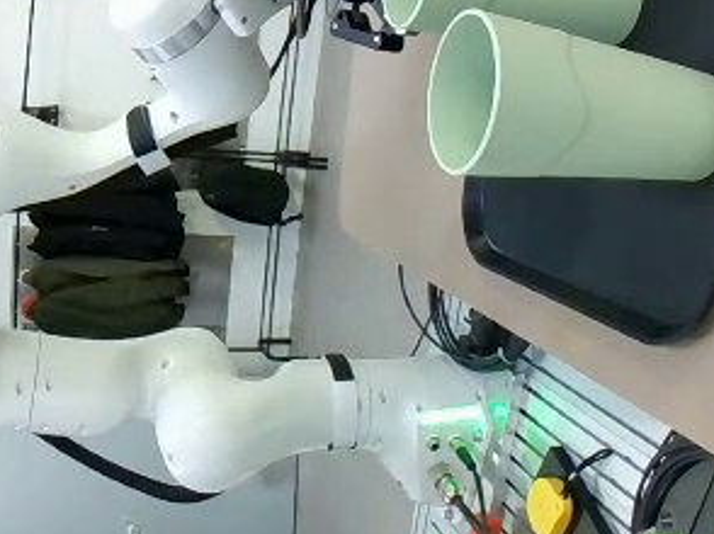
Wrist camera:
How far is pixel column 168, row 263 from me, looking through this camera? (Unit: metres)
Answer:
I'd estimate 4.109 m.
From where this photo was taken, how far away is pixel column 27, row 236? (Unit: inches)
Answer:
160.6 in or so.
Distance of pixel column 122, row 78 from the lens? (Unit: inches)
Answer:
Pixel column 122, row 78 sits about 166.3 in away.
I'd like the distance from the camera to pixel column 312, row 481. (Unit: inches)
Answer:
Roughly 167.0 in from the viewpoint.
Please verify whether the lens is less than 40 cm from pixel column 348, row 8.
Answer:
Nope
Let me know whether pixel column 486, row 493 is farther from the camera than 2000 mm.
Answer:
Nope
